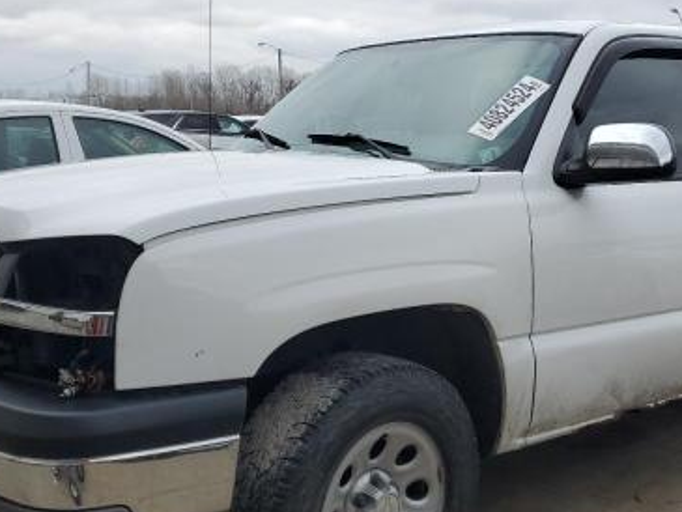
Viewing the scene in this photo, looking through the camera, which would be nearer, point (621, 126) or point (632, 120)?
point (621, 126)

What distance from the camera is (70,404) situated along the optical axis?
100 inches

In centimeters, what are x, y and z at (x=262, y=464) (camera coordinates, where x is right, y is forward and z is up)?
(-21, 274, -56)

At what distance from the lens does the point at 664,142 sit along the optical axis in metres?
3.36

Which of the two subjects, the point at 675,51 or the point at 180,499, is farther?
the point at 675,51

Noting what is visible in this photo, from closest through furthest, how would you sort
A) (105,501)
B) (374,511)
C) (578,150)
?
(105,501) < (374,511) < (578,150)

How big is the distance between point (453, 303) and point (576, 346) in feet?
2.06

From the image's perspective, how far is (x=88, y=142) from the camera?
7.04m

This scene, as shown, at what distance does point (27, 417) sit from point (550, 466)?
2888 millimetres

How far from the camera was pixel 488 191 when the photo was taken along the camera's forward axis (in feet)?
10.6

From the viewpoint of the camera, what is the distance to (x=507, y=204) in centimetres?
326

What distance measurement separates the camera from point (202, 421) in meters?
2.60

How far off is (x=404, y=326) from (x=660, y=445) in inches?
90.7

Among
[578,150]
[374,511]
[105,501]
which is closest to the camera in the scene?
[105,501]

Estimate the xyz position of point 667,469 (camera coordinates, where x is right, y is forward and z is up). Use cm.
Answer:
(154, 465, -101)

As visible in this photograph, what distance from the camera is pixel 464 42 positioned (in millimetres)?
4135

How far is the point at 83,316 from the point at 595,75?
212cm

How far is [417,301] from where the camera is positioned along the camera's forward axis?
119 inches

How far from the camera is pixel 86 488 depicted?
2.52 metres

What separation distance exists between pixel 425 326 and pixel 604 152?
0.83 m

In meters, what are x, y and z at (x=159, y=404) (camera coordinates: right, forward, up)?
(-0.45, 2.56, -0.37)

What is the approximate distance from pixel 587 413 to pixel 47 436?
197cm

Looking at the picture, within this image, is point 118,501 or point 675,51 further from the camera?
point 675,51
